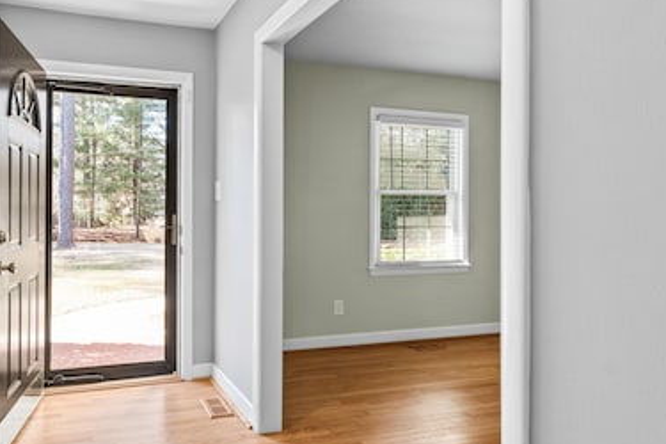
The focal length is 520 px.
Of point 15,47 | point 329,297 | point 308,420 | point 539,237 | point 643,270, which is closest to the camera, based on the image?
point 643,270

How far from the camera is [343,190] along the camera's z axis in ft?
16.1

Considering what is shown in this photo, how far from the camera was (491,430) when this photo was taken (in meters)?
3.16

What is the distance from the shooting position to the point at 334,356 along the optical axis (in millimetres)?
4549

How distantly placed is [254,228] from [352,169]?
2140 millimetres

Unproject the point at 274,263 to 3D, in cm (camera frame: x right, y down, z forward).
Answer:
(-34, 23, 291)

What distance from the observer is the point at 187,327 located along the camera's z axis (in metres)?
3.68

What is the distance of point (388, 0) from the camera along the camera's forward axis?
3294 millimetres

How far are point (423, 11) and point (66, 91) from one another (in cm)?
252

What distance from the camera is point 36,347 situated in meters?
3.03

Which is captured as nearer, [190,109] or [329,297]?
[190,109]

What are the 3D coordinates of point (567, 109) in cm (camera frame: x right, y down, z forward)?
(46, -23, 112)

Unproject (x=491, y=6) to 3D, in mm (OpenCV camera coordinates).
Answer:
(988, -1392, 3460)

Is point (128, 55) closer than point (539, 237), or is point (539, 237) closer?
point (539, 237)

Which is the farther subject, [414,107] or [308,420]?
[414,107]

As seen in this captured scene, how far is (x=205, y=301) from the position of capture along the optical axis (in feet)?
12.3

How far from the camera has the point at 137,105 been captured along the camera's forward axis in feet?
12.0

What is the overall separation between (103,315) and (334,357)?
76.2 inches

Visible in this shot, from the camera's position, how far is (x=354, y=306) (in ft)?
16.2

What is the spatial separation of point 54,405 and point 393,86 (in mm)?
3929

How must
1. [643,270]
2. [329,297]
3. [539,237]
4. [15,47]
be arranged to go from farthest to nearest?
1. [329,297]
2. [15,47]
3. [539,237]
4. [643,270]

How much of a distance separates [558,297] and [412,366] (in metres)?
3.32

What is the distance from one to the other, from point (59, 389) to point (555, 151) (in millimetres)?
3396
